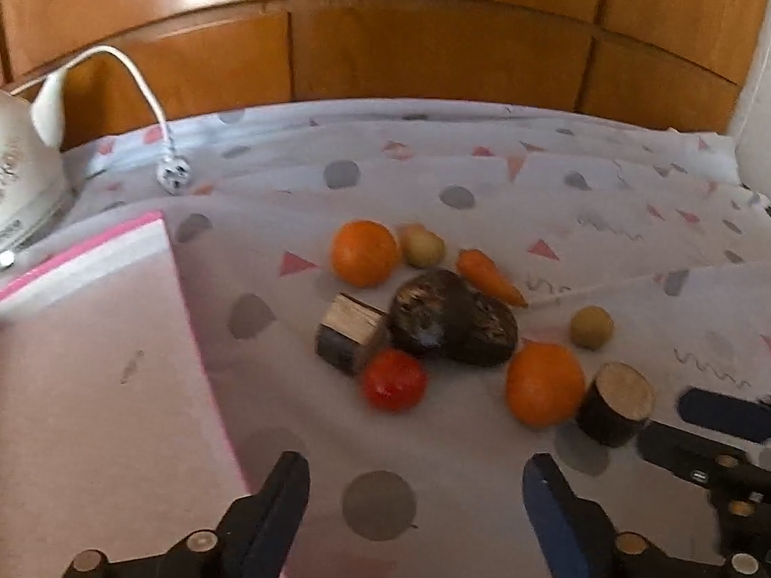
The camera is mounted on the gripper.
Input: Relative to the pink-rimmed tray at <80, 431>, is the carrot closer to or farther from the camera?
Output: farther
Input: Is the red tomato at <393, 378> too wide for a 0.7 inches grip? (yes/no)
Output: yes
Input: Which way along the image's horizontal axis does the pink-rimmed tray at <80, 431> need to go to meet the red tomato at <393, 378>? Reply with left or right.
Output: right
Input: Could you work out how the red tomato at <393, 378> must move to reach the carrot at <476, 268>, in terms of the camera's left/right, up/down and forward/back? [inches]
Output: 1.9 inches to the right, then 2.5 inches up, then 2.9 inches forward
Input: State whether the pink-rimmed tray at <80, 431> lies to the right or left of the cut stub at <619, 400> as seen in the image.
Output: left
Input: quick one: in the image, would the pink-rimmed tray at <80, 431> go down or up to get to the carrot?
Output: up
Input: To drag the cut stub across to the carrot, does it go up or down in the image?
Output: up
